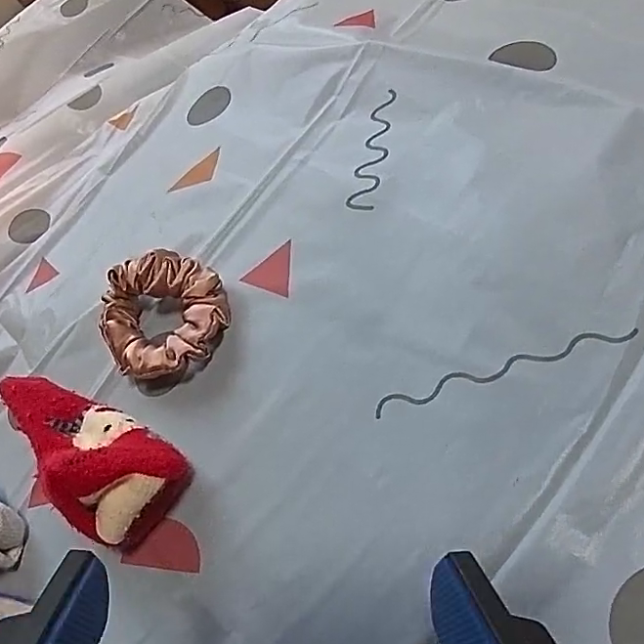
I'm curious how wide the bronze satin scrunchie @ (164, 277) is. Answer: 5.6cm
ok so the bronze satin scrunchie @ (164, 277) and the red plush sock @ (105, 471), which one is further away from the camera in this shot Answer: the bronze satin scrunchie
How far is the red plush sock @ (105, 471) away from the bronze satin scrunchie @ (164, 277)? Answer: 8.9cm
